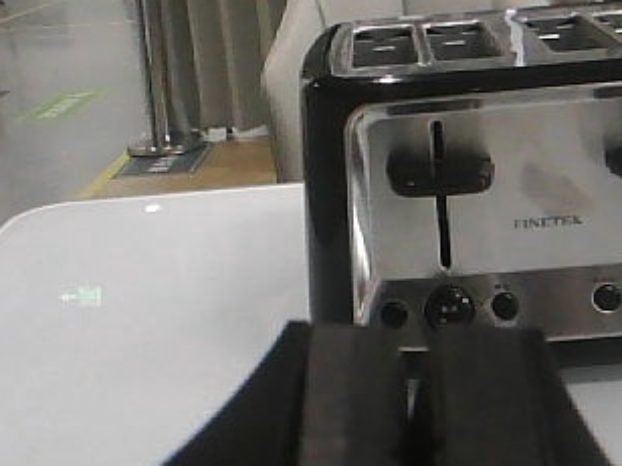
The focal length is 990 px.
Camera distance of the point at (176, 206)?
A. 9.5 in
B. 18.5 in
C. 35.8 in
C.
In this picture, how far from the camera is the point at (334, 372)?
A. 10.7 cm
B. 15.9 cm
A.
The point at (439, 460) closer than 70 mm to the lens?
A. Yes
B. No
B.
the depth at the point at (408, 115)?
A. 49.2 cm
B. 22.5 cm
A.
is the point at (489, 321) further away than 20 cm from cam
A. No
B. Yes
B.
